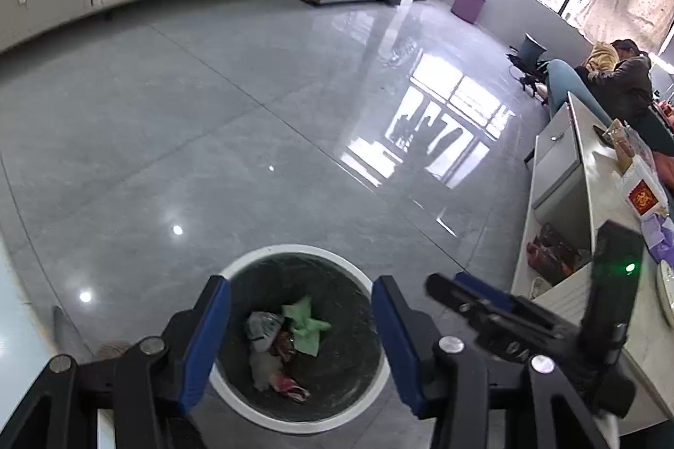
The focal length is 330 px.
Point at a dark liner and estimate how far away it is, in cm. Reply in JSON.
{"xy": [301, 414], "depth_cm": 35.8}
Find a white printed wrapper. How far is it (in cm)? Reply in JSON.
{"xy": [262, 328], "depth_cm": 50.9}
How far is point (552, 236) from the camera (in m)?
0.765
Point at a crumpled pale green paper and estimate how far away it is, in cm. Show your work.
Position in the image: (307, 324)
Edge pixels: (291, 334), (324, 320)
Span in the image = sqrt((324 - 291)^2 + (334 - 320)^2) = 36 px
Physical span ≈ 6.0 cm
Depth = focal length * physical span / span in the image = 330 * 6.0 / 36 = 55.0 cm
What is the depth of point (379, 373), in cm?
36.3
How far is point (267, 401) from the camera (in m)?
0.445
